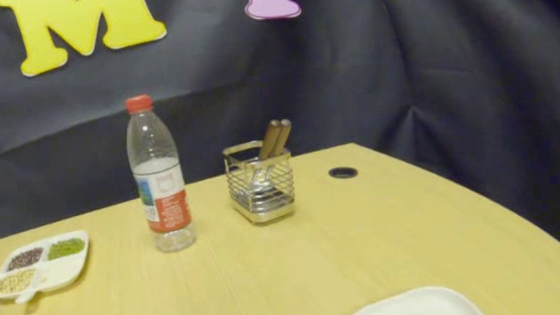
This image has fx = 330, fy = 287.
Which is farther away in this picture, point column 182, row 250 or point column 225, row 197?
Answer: Point column 225, row 197
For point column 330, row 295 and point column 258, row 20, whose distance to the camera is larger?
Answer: Point column 258, row 20
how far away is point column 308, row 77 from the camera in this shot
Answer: 880mm
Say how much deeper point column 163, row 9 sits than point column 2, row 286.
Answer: 399mm
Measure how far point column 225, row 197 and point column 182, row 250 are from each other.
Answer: 175mm
